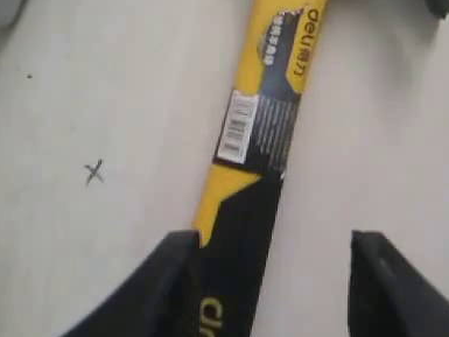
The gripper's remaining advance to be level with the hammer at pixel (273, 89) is 3.0 inches.
